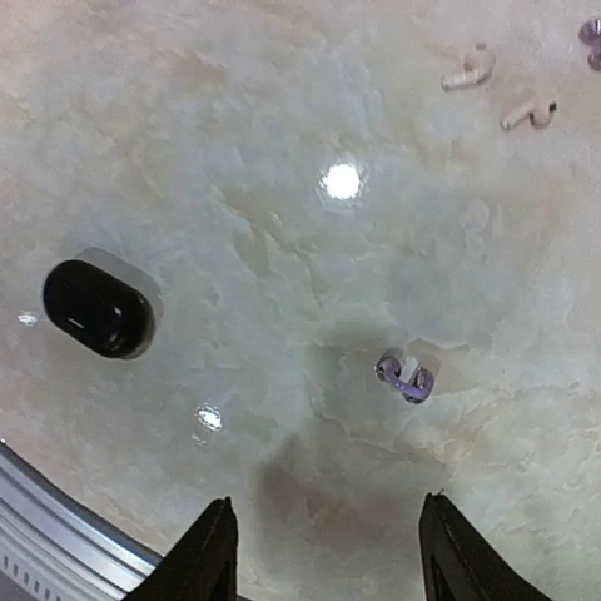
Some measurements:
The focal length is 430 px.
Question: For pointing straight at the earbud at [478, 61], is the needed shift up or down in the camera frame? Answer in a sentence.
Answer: In the gripper's camera frame, the direction toward the earbud at [478, 61] is up.

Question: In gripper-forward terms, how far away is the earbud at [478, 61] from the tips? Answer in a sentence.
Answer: The earbud at [478, 61] lies ahead of the gripper tips, along the gripper axis, by 16.8 centimeters.

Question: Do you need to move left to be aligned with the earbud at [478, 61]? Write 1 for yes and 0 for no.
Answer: 0

